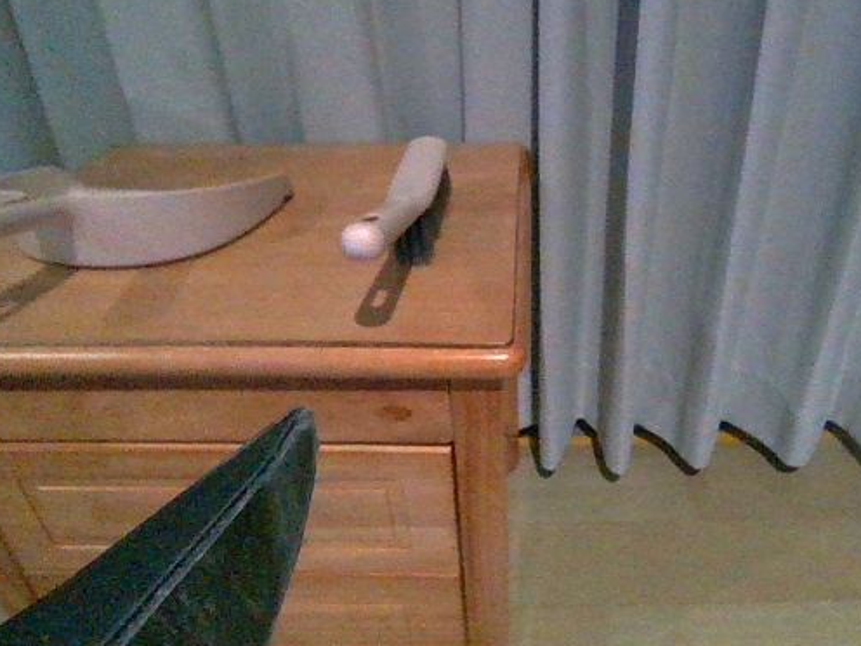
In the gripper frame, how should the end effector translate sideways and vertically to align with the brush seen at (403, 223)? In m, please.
Left: 0.104 metres; down: 0.144 metres.
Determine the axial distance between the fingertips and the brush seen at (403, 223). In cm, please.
37.3 centimetres.
